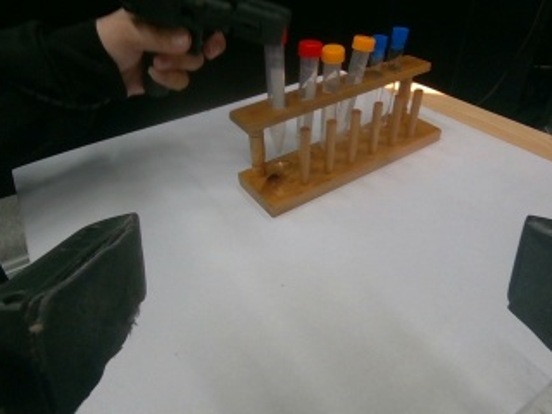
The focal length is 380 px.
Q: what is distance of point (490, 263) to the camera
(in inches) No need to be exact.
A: 12 in
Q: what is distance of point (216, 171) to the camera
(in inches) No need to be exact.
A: 17 in
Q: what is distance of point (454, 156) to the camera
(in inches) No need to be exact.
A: 16 in
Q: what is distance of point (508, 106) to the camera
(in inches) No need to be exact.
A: 58 in
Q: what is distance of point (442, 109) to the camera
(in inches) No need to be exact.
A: 22 in
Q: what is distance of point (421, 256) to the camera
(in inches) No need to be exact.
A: 12 in
